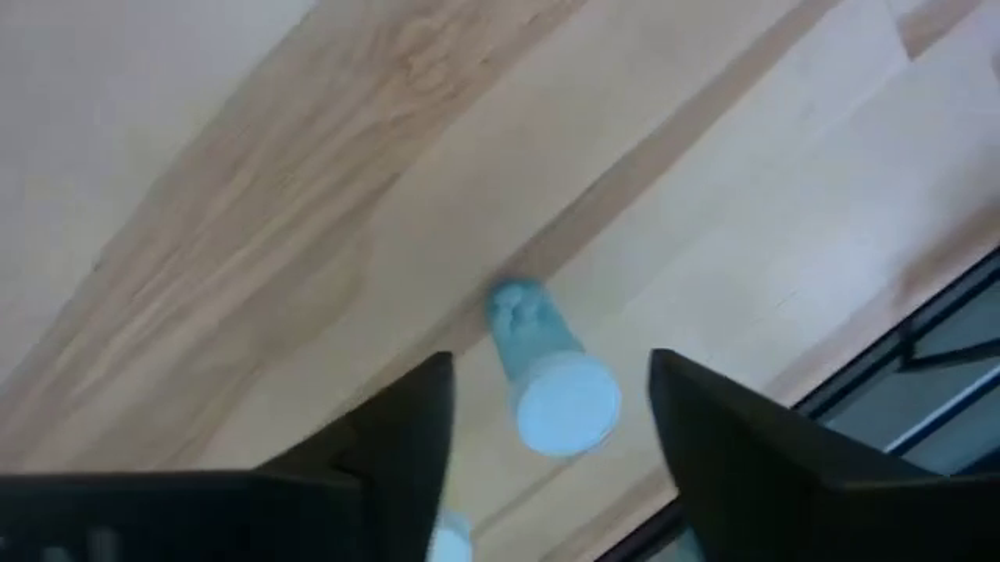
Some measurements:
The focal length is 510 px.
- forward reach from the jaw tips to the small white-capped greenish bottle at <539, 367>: 11 mm
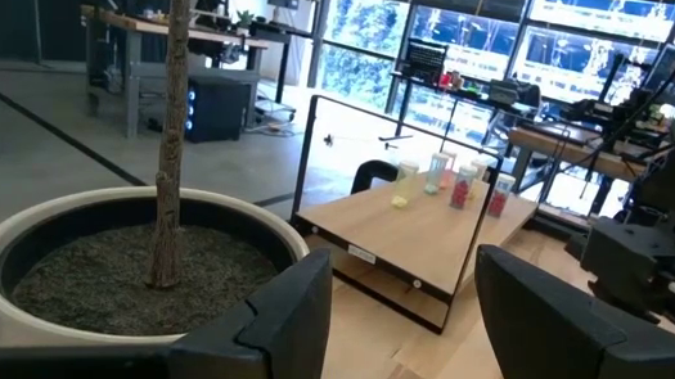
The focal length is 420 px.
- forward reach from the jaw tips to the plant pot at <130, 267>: 72 mm
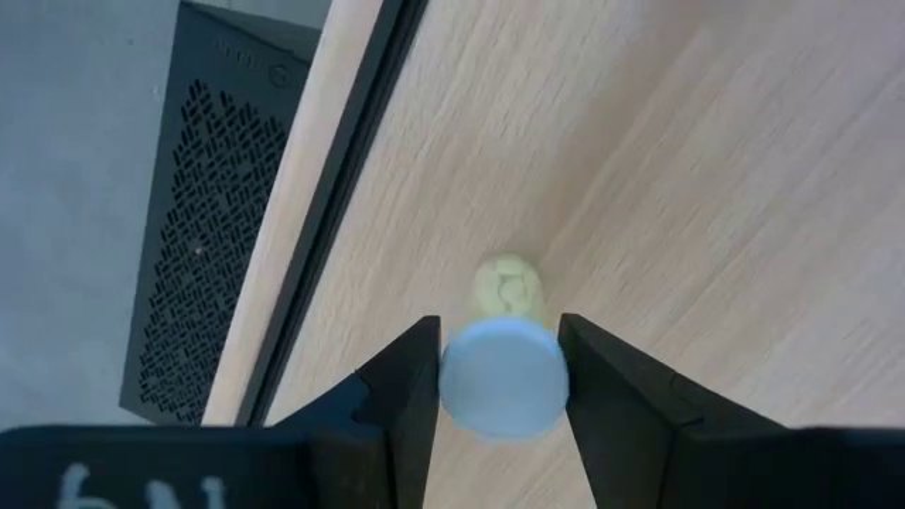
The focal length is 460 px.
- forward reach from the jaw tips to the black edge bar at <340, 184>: 50 mm
